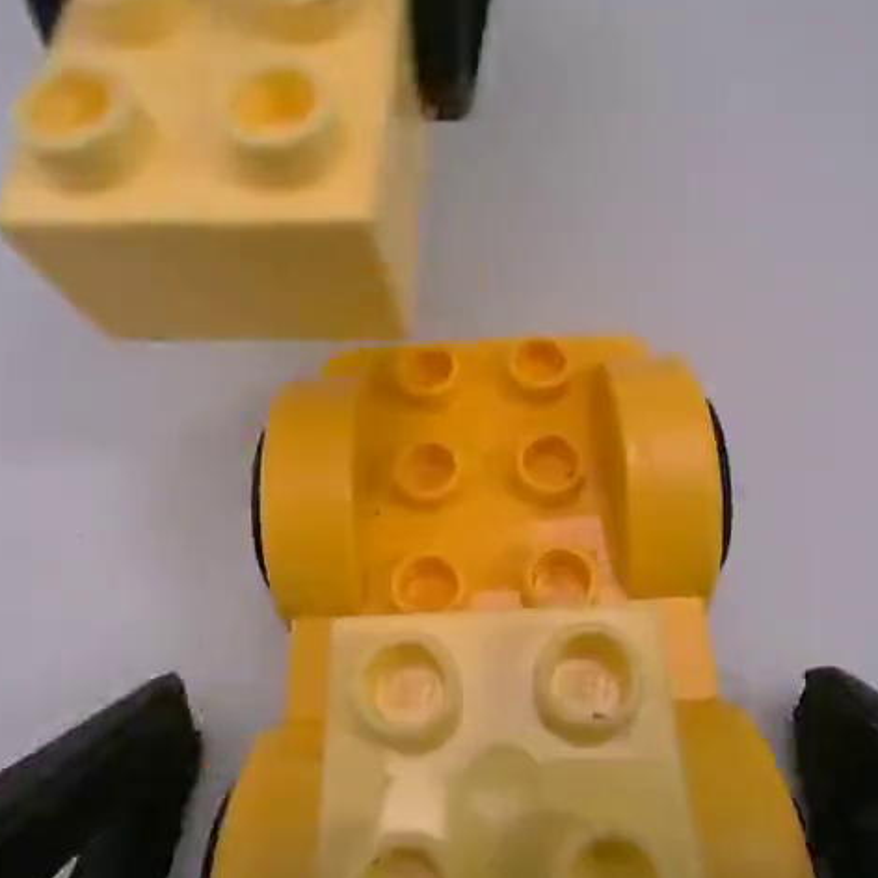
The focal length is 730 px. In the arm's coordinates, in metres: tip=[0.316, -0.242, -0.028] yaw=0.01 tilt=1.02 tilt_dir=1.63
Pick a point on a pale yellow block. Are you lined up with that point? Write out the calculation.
Pale yellow block: at (214, 175)
Going straight down, the gripper lands at: (497, 711)
Gap right in the image ≈ -0.018 m
Gap up in the image ≈ 0.029 m
Image right, in the arm's axes = (cos(yaw), sin(yaw)) = (cos(0.01), sin(0.01)) = (1.000, 0.010)
Image up, in the arm's axes = (-sin(yaw), cos(yaw)) = (-0.010, 1.000)
Move = gap right × image right + gap up × image up = -0.018 × (1.000, 0.010) + 0.029 × (-0.010, 1.000) = (-0.018, 0.029) m
New position = tip + move = (0.316, -0.242) + (-0.018, 0.029) = (0.298, -0.213) m
Distance to move = √((-0.018)² + 0.029²) = 0.034 m
Lined up (within 0.02 m)? 0.034 ≥ 0.02, so no
